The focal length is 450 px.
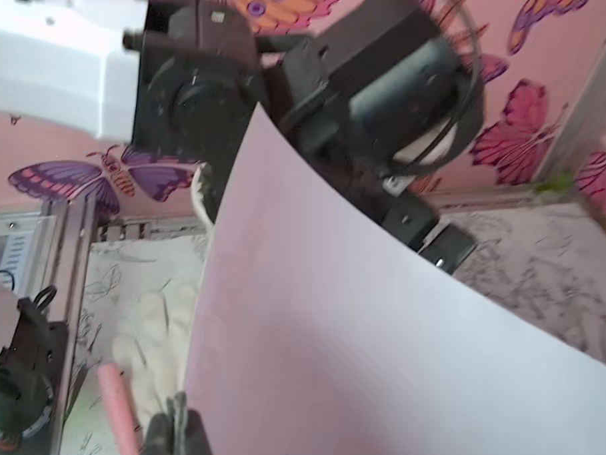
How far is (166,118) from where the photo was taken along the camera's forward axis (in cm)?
19.9

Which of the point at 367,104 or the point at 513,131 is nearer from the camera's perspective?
the point at 367,104

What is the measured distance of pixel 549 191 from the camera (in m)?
0.813

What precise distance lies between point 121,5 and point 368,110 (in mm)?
131

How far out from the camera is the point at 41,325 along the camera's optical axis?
0.423 m

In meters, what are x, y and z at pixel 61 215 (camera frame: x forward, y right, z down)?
(0.644, -0.381, -0.015)

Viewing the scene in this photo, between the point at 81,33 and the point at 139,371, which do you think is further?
the point at 139,371

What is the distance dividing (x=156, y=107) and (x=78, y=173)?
1.698 ft

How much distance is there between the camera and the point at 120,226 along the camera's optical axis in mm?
674

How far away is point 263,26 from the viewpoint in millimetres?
560

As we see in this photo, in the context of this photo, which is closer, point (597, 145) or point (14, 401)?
point (14, 401)

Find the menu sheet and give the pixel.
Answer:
(409,345)

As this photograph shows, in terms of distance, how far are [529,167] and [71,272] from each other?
73.4 centimetres

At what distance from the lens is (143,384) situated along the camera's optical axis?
1.630ft

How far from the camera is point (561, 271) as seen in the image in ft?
2.277

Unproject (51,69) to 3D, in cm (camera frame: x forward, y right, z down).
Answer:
(17.5, -11.1, -6.6)

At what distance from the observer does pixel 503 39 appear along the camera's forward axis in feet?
2.200

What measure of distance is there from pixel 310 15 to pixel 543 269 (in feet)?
1.396
